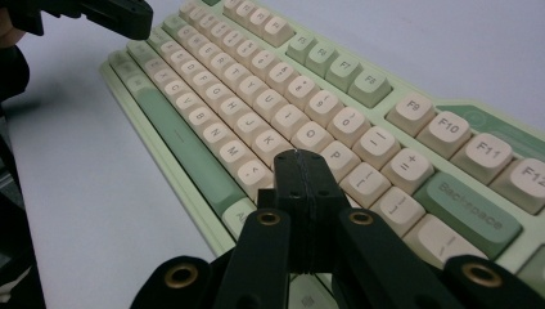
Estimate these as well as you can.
What is the true 3D distance from pixel (259, 192) to the keyboard at pixel (270, 97)? Roughly is fine. about 10 centimeters
What is the true 3D distance from pixel (228, 198) to pixel (519, 265)? Roughly is fine. about 13 centimeters
What is the true 3D distance from pixel (381, 62) to pixel (540, 83)? Roughly is fine. about 10 centimeters
What is the true 3D distance from pixel (431, 161) to pixel (109, 35)? Roughly is fine. about 35 centimeters
depth from camera for pixel (519, 265)
Roughly is fine. about 11 centimeters
Determine whether pixel (431, 161) or the keyboard at pixel (270, 97) is closer to the camera. pixel (431, 161)
checking depth order, pixel (381, 62) or pixel (259, 192) nearer the camera? pixel (259, 192)
Please report the distance between the lens and pixel (109, 35). Roughly is fine. about 32 centimeters
